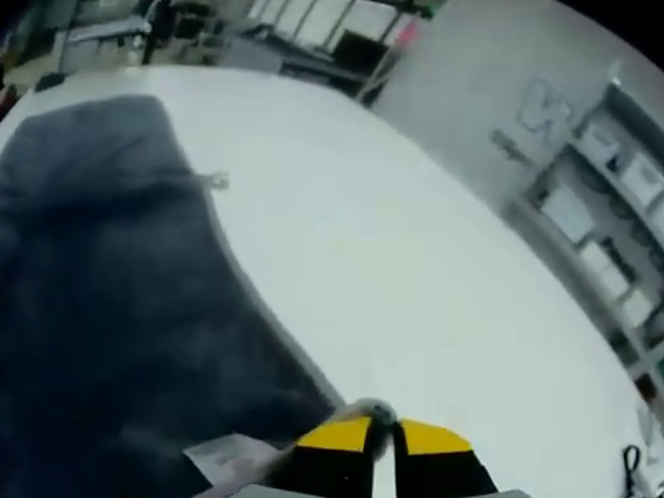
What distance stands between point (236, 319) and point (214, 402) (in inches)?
2.64

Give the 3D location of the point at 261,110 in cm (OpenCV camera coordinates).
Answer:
(-16.3, -30.4, 57.6)

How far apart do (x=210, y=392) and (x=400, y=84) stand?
3.034 metres

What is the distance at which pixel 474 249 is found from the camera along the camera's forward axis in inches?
19.05

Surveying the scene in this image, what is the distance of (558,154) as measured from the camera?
66.45 inches

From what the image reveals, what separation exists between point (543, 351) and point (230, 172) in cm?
52.1

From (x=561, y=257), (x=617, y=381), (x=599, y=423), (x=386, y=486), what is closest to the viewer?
(x=386, y=486)

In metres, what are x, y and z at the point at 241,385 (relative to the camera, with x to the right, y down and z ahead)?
(-0.063, 0.087, 0.171)

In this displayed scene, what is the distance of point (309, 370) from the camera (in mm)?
201

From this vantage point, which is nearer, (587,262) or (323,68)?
(587,262)

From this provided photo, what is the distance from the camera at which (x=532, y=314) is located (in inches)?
16.15

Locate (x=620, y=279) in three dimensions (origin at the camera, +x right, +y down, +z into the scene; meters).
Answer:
(1.966, 0.134, 1.266)

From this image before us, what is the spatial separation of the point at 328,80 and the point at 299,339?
268.7 centimetres

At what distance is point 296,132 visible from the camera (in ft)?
1.788

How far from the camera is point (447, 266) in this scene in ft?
1.297

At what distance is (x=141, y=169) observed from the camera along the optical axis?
28.8 centimetres

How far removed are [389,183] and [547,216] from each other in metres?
1.776

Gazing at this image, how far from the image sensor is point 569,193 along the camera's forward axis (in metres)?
1.471

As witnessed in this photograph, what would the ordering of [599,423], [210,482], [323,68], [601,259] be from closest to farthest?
[210,482], [599,423], [601,259], [323,68]

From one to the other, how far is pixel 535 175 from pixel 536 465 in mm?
2045

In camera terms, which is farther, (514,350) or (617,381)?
(617,381)

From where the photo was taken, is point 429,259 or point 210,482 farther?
point 429,259

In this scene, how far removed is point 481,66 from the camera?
194.7 centimetres
